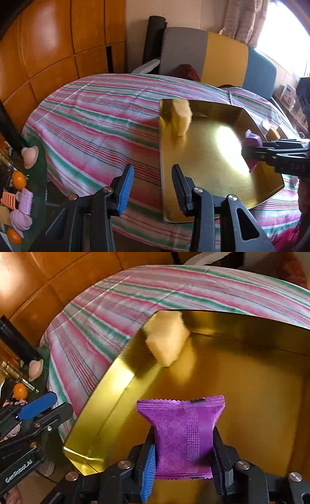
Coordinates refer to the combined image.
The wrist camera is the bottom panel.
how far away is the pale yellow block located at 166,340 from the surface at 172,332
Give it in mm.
15 mm
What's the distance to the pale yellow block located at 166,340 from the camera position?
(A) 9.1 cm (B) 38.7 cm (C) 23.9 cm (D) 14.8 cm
(C)
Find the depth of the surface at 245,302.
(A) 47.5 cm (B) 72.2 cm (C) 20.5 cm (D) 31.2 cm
(D)
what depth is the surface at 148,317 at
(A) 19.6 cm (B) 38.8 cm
(B)
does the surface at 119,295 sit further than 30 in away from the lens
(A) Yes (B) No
(B)
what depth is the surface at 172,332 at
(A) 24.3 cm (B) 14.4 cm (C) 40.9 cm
(A)
